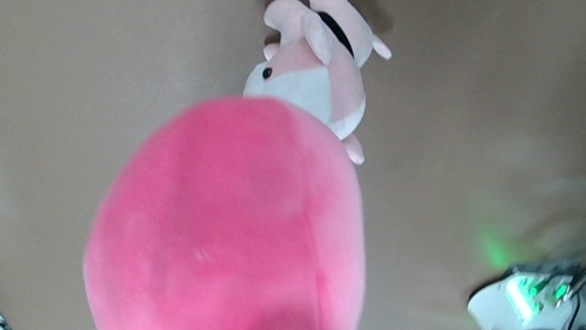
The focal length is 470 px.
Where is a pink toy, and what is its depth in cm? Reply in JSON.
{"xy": [225, 248], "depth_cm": 18.6}
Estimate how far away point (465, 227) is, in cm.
82.3
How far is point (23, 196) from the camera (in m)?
0.661
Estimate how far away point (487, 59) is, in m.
0.586
